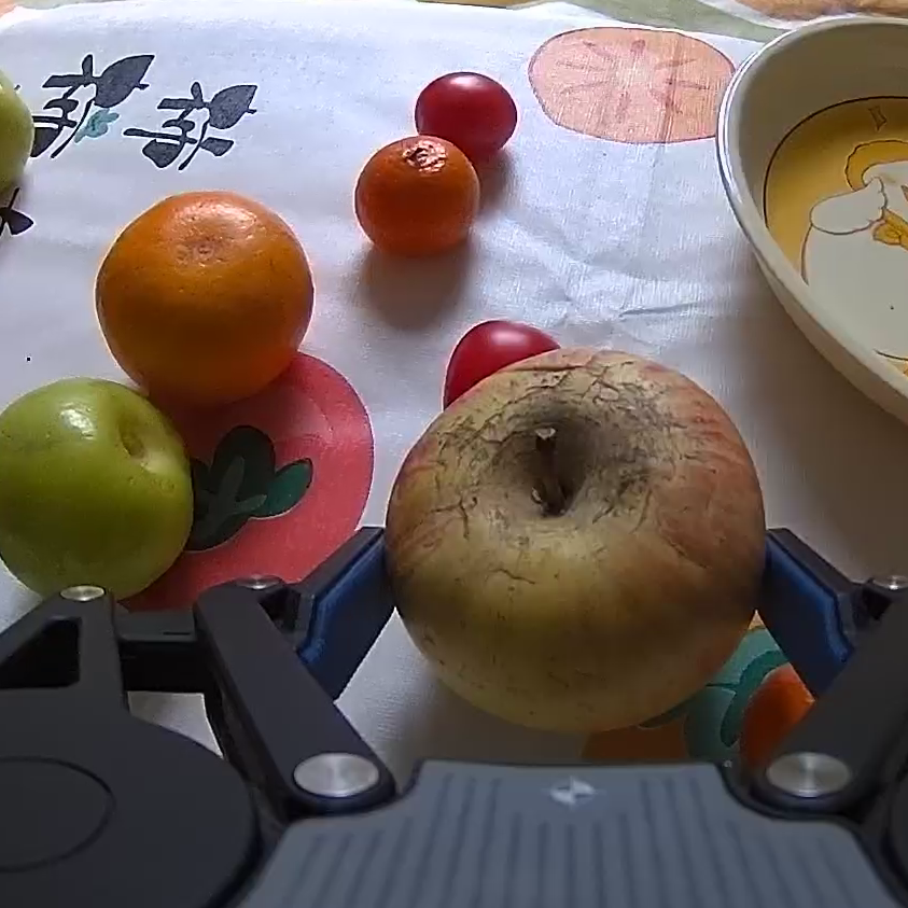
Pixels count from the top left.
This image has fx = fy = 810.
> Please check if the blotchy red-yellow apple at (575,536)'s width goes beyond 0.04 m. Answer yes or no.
Yes
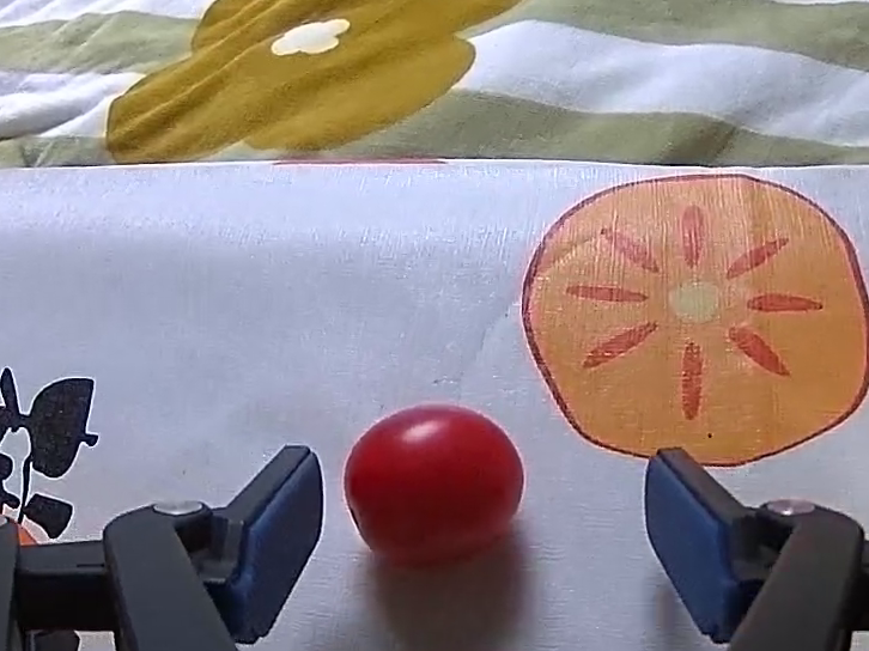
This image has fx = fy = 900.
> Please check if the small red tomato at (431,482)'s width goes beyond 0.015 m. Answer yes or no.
Yes
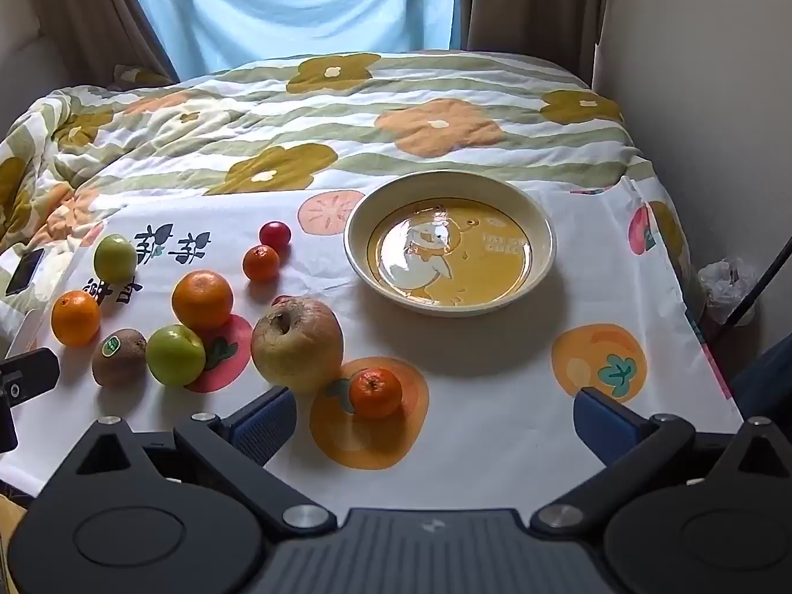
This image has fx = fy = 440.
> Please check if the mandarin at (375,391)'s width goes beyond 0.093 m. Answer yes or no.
No
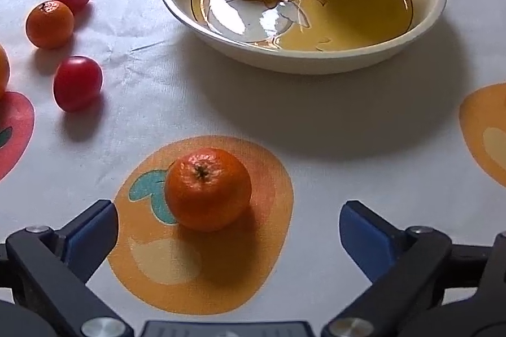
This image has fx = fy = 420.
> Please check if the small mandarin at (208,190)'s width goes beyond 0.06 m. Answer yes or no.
No
